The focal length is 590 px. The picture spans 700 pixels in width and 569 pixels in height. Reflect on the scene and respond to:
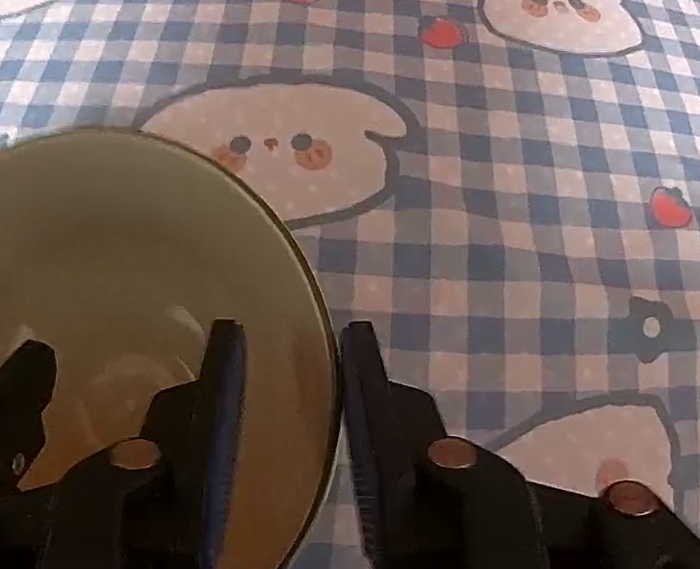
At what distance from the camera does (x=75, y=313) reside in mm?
155

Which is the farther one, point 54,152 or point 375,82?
point 375,82

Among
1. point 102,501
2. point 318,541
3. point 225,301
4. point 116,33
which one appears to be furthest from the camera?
point 116,33

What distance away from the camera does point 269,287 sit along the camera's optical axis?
0.132m

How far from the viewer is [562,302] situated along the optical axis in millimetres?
228

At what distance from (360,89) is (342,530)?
186 millimetres

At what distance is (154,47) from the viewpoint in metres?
0.263

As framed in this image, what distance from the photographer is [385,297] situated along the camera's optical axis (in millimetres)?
225

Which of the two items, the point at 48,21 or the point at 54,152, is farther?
the point at 48,21

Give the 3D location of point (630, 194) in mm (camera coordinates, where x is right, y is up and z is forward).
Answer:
(130, 37, 249)

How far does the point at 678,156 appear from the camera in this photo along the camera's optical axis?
0.260 m

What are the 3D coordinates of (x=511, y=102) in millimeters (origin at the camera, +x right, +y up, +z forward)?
(78, 83, 264)

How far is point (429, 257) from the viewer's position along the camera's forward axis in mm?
232

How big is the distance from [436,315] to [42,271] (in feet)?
0.458

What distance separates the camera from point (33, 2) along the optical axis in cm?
27.2

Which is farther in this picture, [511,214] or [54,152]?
[511,214]

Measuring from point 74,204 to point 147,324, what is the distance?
0.039m

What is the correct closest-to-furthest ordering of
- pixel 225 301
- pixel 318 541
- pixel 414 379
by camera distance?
pixel 225 301
pixel 318 541
pixel 414 379

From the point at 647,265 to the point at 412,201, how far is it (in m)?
0.109

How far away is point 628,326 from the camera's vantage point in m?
0.226

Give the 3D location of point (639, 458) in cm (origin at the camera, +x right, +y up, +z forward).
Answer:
(11.4, -7.1, 20.6)

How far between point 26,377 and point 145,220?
5.2 centimetres

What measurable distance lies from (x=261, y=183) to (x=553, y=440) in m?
0.154
